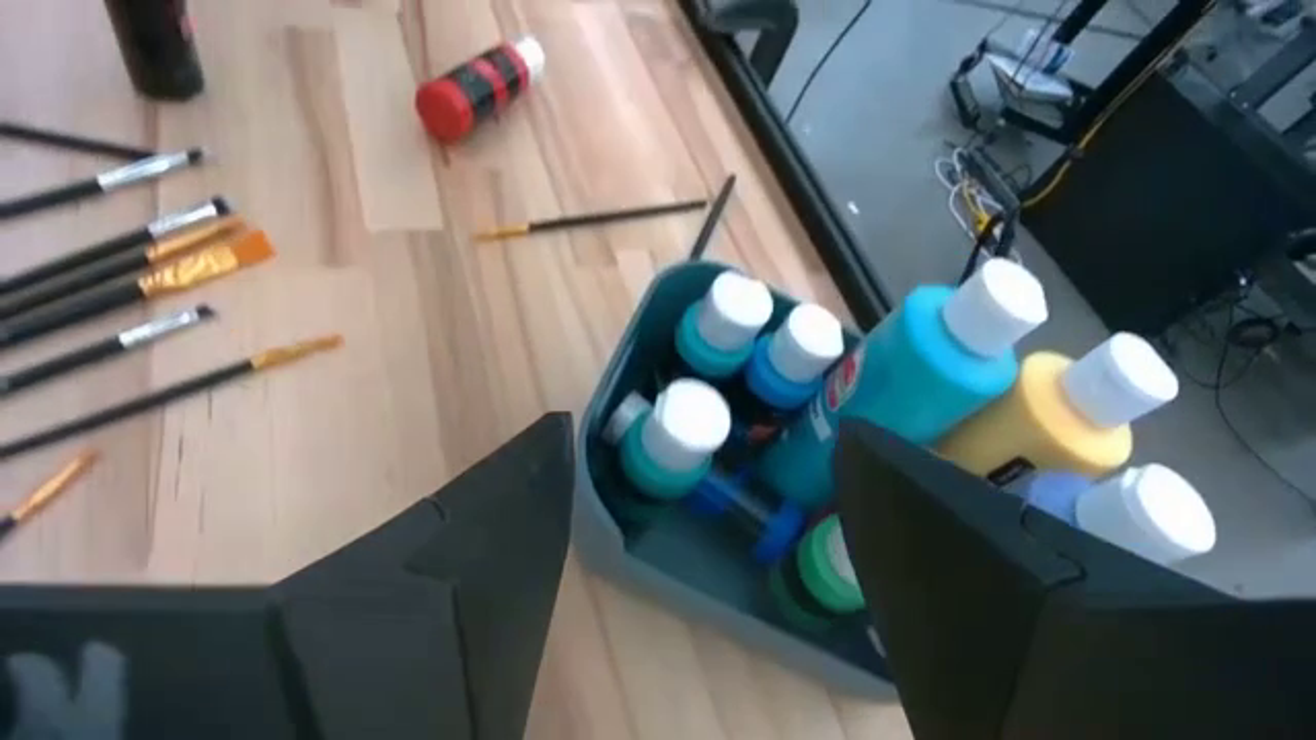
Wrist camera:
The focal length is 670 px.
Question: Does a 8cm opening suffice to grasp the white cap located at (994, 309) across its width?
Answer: yes

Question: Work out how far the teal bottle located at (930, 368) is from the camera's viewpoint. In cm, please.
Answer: I'd estimate 23.4cm.

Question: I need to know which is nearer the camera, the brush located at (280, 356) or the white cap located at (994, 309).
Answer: The white cap is closer to the camera.

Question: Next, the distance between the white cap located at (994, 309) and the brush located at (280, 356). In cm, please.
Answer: Straight line: 29.1cm.

